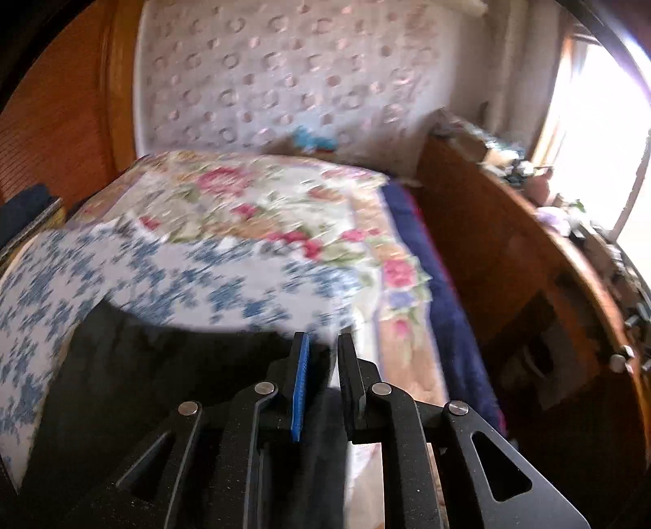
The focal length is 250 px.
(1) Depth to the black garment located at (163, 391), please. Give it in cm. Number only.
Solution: 17.7
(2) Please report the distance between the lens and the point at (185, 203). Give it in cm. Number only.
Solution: 82.9
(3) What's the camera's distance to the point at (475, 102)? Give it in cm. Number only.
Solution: 140.2
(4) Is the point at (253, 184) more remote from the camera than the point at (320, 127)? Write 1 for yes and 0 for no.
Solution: 0
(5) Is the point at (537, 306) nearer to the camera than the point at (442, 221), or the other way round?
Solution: point at (537, 306)
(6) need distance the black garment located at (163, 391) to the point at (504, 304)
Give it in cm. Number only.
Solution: 135.0
